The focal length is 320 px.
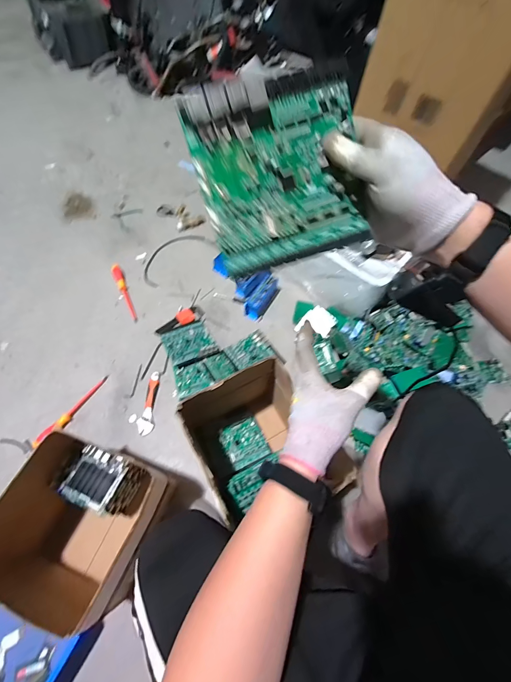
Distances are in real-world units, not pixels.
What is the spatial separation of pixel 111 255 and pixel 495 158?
1913mm

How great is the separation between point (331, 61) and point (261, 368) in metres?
1.58

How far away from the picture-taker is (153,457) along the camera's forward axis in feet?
2.99

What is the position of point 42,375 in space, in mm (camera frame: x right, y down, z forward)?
(-663, 105, 987)

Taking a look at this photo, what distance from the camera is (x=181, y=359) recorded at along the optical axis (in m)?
0.98

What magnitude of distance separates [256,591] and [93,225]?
1.40 metres

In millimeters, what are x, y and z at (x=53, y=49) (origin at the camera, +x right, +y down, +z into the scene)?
(-1132, -1643, 1722)

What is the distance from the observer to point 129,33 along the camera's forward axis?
171.6 centimetres

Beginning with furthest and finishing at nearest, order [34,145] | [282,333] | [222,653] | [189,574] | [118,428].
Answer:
[34,145] > [282,333] > [118,428] > [189,574] > [222,653]

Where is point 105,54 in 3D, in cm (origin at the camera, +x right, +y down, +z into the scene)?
(-85.7, -164.0, 175.3)

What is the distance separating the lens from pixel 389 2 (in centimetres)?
77.9

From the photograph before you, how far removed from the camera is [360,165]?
27.3 cm

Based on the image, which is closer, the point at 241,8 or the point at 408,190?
the point at 408,190

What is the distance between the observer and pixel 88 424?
92.4 centimetres

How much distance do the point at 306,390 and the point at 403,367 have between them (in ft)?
2.30

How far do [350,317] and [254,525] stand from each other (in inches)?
35.31

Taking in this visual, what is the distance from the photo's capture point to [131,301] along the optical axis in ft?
3.70

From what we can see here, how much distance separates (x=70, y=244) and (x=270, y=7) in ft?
5.05

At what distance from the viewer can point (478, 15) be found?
704 mm

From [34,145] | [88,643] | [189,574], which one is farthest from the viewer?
[34,145]

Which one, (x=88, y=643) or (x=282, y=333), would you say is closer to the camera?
(x=88, y=643)

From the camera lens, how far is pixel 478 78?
79.6cm

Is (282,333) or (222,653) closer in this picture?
(222,653)
